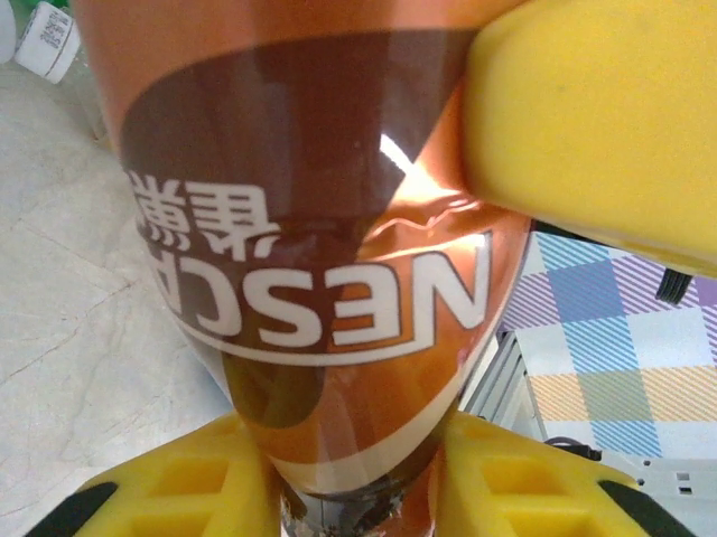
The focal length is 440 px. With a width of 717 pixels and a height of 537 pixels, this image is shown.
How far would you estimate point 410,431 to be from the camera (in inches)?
2.38

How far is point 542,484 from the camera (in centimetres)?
6.6

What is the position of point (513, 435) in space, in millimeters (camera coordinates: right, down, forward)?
(29, 29, 77)

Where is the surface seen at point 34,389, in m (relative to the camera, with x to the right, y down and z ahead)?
(-0.143, 0.054, 0.195)

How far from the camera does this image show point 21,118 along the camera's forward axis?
212 mm

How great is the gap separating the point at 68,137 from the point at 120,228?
0.053m

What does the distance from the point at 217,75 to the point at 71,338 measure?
218 mm

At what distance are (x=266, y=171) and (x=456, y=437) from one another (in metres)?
0.057

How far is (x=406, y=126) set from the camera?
41mm

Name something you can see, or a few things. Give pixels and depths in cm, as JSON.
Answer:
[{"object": "bottle", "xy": [326, 223], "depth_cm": 4.4}]

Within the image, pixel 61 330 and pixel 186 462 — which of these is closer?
pixel 186 462

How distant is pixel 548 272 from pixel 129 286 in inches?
23.64

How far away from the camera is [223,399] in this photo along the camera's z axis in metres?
0.271

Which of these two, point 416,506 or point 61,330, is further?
point 61,330

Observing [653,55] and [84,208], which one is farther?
[84,208]

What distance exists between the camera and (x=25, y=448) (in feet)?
0.620

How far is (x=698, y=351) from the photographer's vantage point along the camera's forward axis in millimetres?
598

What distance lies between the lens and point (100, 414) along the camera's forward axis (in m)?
0.215
